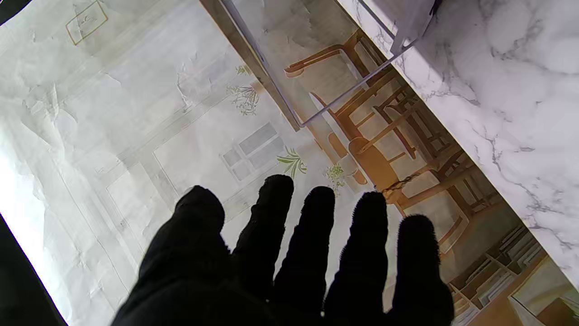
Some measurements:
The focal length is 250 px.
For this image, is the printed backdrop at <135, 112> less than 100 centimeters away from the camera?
yep
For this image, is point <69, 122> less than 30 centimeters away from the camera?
nope
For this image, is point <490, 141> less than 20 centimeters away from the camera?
nope
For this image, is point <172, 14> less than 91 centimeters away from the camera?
yep
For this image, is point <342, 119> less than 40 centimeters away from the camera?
nope
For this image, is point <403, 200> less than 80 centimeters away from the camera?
yep
